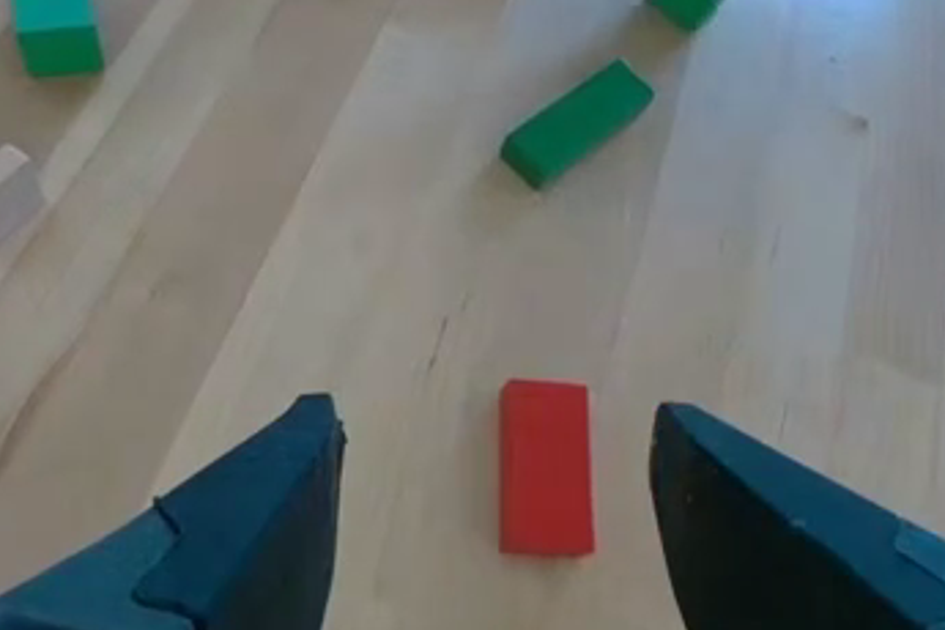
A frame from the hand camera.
What's the red block at <543, 467>'s width? Something like 1.3 in.
Now find how far the long green block at <573, 119> is from the red block at <543, 467>. That's roughly 6.2 in.
Length of the red block at <543, 467> (longest side)? around 2.5 in
Tell me how far into the scene the long green block at <573, 119> sits, measured from the camera. 15.4 in or so.
Range to the red block at <543, 467>? Its depth is about 12.6 in.
